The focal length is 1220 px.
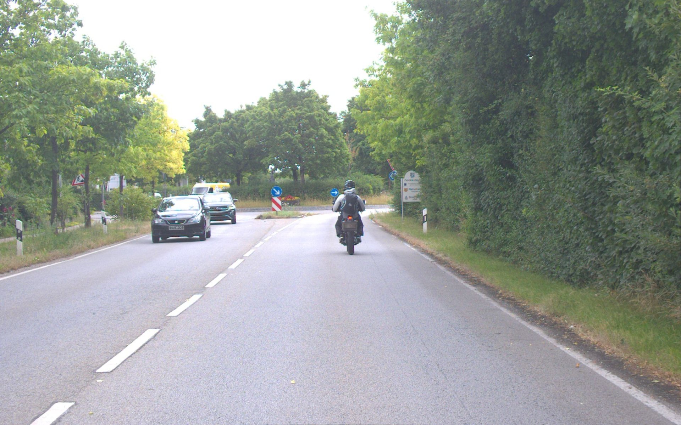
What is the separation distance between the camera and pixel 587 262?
18.1 metres

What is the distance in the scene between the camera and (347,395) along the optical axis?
909cm

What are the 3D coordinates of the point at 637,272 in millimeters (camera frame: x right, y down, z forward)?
(3670, 780, 14878)

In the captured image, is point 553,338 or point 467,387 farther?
point 553,338

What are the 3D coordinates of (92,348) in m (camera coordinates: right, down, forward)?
(-2.36, 1.34, 11.69)

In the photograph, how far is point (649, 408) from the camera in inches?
340

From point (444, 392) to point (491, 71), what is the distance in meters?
13.9

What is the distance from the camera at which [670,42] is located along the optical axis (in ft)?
39.7

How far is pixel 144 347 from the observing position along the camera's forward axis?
1152 centimetres

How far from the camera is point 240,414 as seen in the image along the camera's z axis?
27.2ft

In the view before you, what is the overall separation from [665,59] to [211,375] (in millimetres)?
5703

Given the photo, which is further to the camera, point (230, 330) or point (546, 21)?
point (546, 21)

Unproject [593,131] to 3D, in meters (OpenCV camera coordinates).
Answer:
(3.38, -1.01, 16.08)

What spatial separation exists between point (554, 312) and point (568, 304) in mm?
232

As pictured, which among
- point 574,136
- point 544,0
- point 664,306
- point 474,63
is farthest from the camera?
point 474,63

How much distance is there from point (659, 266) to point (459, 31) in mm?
8861

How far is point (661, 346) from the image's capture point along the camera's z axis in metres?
11.4

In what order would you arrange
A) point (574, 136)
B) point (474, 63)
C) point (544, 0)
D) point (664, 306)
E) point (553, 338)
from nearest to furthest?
point (553, 338) < point (664, 306) < point (544, 0) < point (574, 136) < point (474, 63)

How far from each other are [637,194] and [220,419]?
8106 millimetres

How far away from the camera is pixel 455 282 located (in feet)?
67.6

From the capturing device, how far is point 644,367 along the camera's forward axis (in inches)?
413

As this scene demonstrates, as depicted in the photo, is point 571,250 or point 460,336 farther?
point 571,250

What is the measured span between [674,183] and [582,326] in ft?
6.47
